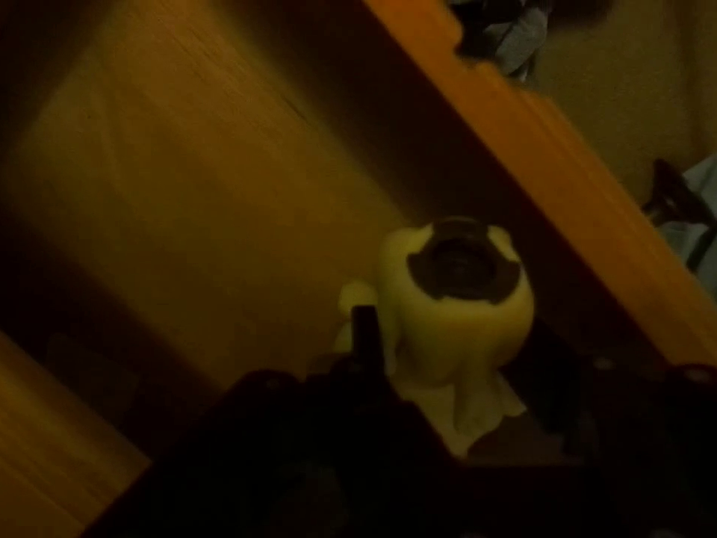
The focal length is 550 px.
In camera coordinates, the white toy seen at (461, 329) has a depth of 145 mm.
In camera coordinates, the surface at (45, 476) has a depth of 151 mm.
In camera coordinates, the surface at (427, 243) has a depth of 156 mm.
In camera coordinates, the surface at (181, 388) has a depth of 334 mm.
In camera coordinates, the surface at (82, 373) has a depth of 339 mm.
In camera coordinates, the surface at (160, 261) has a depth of 301 mm.
